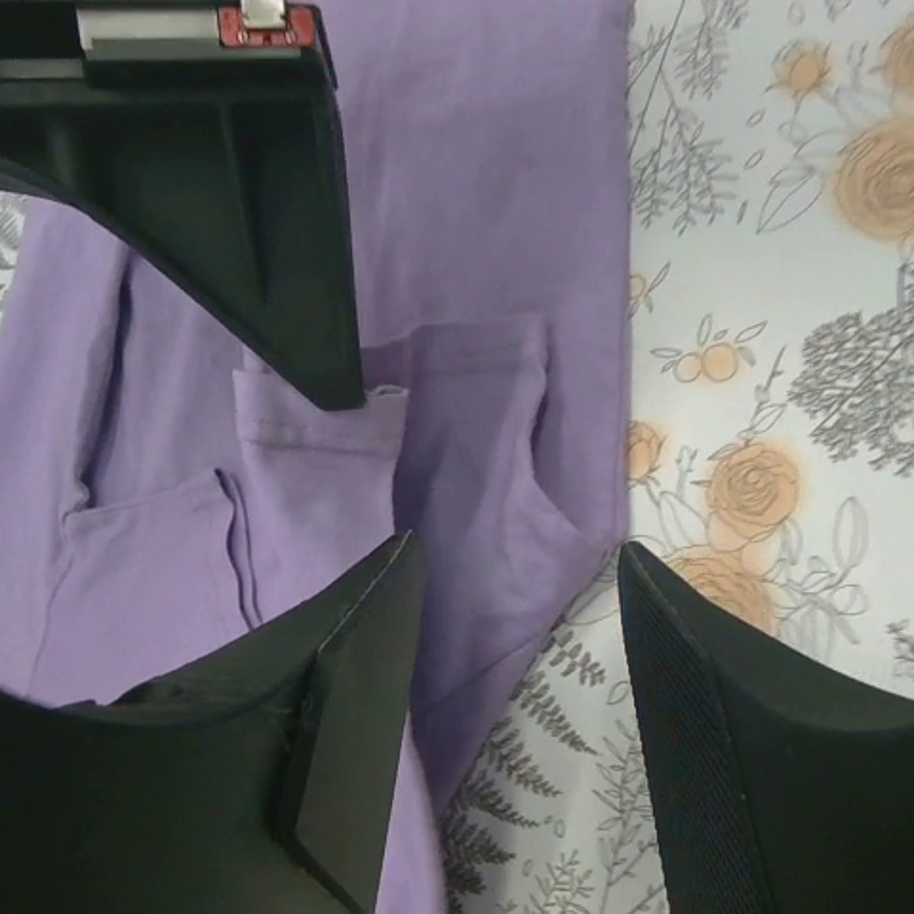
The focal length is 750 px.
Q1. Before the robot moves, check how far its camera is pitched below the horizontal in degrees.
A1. 58

